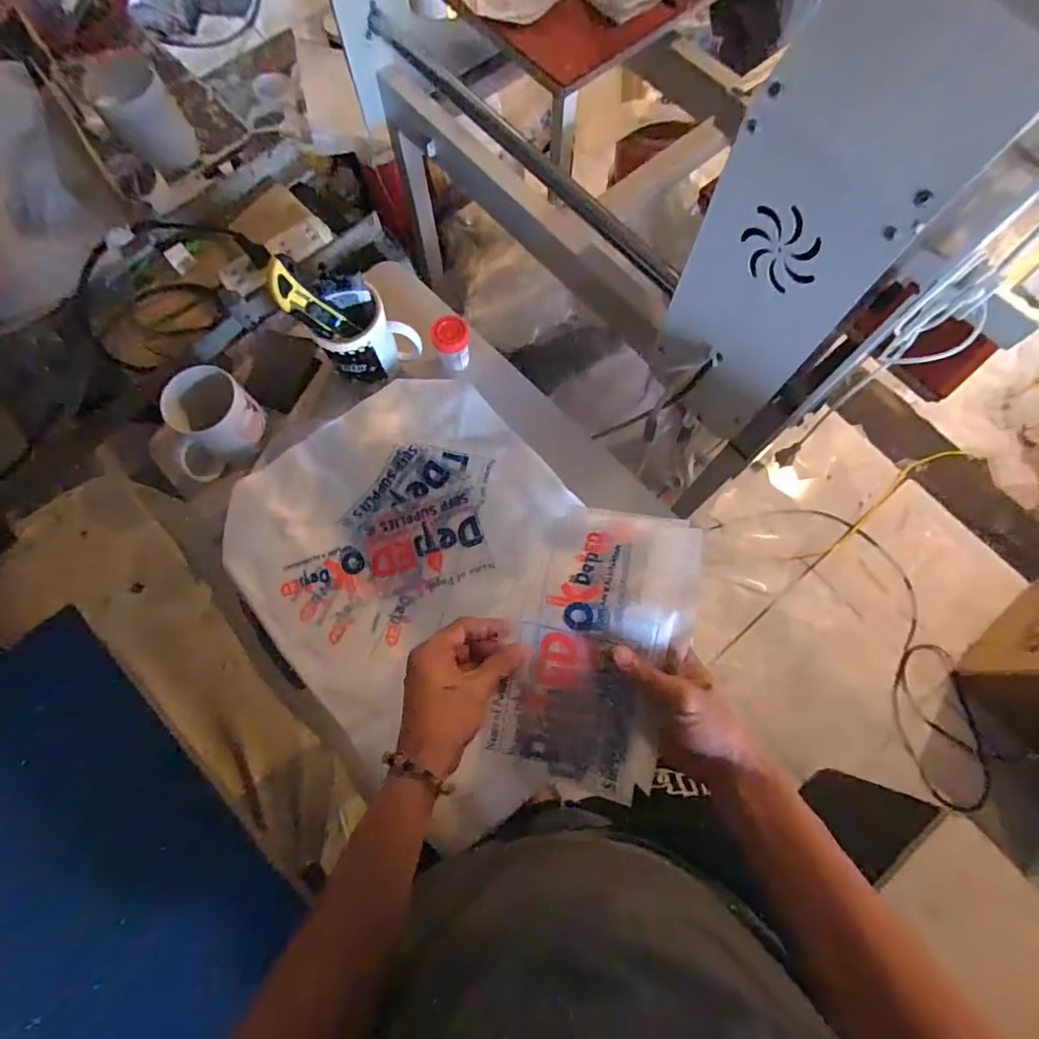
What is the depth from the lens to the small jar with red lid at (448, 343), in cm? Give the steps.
Opposite edges: (452, 314), (452, 372)
Physical size parallel to the image plane ~ 6.9 cm
Size in pixels = 372 - 314 = 58 px
Focal length ~ 530 px
Depth = focal length * physical size / size in pixels = 530 * 6.9 / 58 = 63.1 cm
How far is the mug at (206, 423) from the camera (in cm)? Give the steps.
Opposite edges: (183, 370), (240, 463)
Physical size parallel to the image plane ~ 12.3 cm
Size in pixels = sqrt((240 - 183)**2 + (463 - 370)**2) = 109 px
Depth = focal length * physical size / size in pixels = 530 * 12.3 / 109 = 59.8 cm
